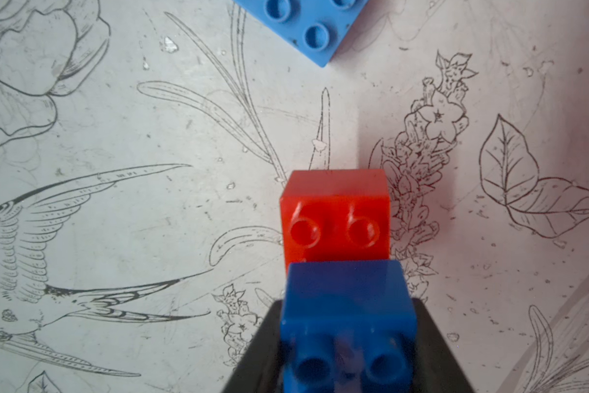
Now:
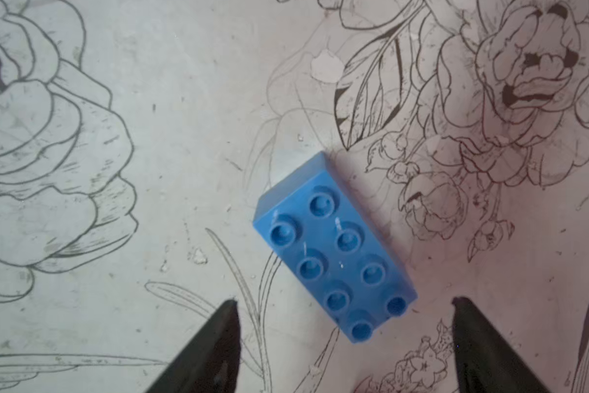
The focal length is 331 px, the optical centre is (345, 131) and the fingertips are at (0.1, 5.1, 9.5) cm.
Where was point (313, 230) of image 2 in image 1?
out of view
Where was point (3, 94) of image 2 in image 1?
out of view
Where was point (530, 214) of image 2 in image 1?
out of view
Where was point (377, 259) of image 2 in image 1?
out of view
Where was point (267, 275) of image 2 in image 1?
[236, 48]
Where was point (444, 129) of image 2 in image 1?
out of view
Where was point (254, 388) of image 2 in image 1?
[268, 177]
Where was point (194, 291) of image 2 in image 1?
[179, 83]
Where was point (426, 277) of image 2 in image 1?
[401, 2]
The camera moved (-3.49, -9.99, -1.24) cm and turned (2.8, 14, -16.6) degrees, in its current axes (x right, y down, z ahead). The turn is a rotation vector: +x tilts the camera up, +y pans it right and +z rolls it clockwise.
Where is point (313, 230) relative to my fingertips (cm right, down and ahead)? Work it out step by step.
Match in image 1: out of view, so can't triangulate
Estimated depth ~ 11.7 cm
Right of the camera ~ -1.1 cm
Down from the camera ~ 3.3 cm
From the fingertips = (right, down, depth) - fingertips = (-1.1, 3.3, 11.7) - (0.1, 5.1, 9.5) = (-1.2, -1.8, 2.2) cm
Between the fingers? no
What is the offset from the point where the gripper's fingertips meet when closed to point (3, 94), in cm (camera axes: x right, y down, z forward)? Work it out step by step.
Match in image 1: out of view, so can't triangulate
Estimated depth ~ 11.2 cm
Right of the camera = (x - centre x) * depth / focal length = (3 - 345) * 11.2 / 331 = -11.6 cm
Down from the camera = (y - centre y) * depth / focal length = (94 - 131) * 11.2 / 331 = -1.3 cm
From the fingertips = (right, down, depth) - fingertips = (-11.6, -1.3, 11.2) - (0.1, 5.1, 9.5) = (-11.7, -6.4, 1.7) cm
Between the fingers? no
